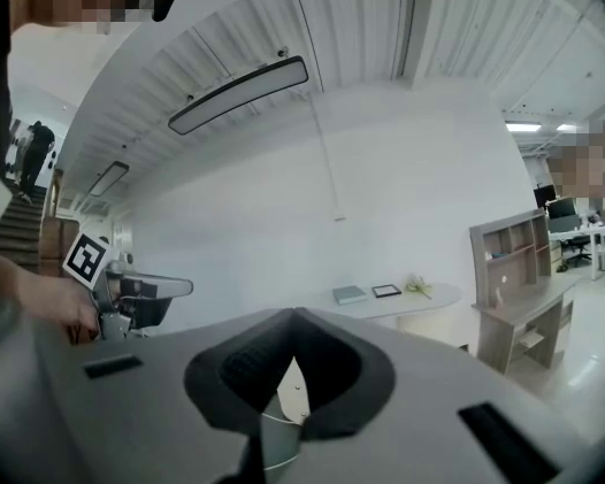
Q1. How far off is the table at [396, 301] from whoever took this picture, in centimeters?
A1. 87.4 centimeters

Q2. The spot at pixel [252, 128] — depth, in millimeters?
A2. 1572 millimeters

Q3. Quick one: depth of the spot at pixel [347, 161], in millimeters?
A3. 1346 millimeters

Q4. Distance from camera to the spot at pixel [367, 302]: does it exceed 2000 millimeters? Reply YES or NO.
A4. NO

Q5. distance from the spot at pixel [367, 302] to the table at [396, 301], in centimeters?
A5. 15.9 centimeters

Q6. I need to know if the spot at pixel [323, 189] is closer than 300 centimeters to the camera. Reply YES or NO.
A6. YES

